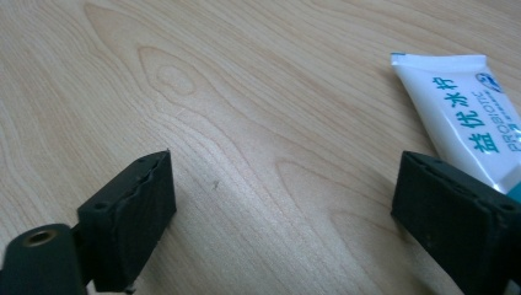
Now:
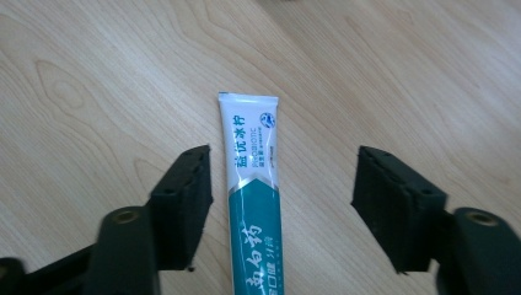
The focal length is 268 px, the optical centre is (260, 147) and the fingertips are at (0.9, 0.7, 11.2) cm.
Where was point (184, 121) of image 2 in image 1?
[342, 101]
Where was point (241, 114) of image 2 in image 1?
[443, 76]
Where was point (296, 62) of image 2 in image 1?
[482, 17]
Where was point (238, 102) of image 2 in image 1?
[427, 64]
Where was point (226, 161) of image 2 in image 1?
[446, 145]
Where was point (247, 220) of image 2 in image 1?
out of view
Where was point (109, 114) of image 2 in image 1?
[231, 99]
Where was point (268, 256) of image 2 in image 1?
out of view
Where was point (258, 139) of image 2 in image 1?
[496, 107]
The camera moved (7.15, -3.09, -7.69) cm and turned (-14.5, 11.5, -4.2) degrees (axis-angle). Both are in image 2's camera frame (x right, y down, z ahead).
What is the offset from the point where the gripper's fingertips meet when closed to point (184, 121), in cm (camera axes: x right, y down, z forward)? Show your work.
Same point in image 1: (342, 101)
Lens distortion: small
With the camera's turn undone = (342, 101) rotated by (14.5, -11.5, 4.2) degrees = (295, 35)
Parallax in x = 295 - 184 = 111 px
Pixels from centre = 295 - 260 = 35 px
Depth = (focal length * move right - pixels from centre * move ahead) / parallax = (268 * 7.15 - 35 * (-7.69)) / 111 = (1916.2 - (-269.15)) / 111 = 2185.35 / 111 = 19.7 cm
Right of the camera = (x - centre x) * depth / focal length = (184 - 260) * 19.7 / 268 = -5.6 cm
Down from the camera = (y - centre y) * depth / focal length = (121 - 147) * 19.7 / 268 = -1.9 cm
Offset = (right, down, depth) - fingertips = (-5.6, -1.9, 19.7) - (0.9, 0.7, 11.2) = (-6.5, -2.6, 8.5) cm
Between the fingers? no
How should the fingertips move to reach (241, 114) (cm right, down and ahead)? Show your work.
Same point in image 1: (443, 76)
Lens distortion: small
With the camera's turn undone = (443, 76) rotated by (14.5, -11.5, 4.2) degrees = (392, 22)
Parallax in x = 392 - 241 = 151 px
Pixels from centre = 392 - 260 = 132 px
Depth = (focal length * move right - pixels from centre * move ahead) / parallax = (268 * 7.15 - 132 * (-7.69)) / 151 = (1916.2 - (-1015.08)) / 151 = 2931.28 / 151 = 19.4 cm
Right of the camera = (x - centre x) * depth / focal length = (241 - 260) * 19.4 / 268 = -1.4 cm
Down from the camera = (y - centre y) * depth / focal length = (114 - 147) * 19.4 / 268 = -2.4 cm
Offset = (right, down, depth) - fingertips = (-1.4, -2.4, 19.4) - (0.9, 0.7, 11.2) = (-2.3, -3.1, 8.2) cm
Between the fingers? no
